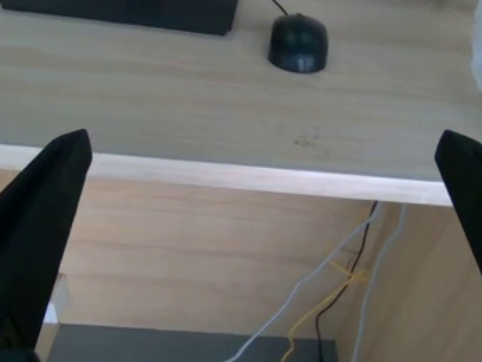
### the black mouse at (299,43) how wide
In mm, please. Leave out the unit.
50

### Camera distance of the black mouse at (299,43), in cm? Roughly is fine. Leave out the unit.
39

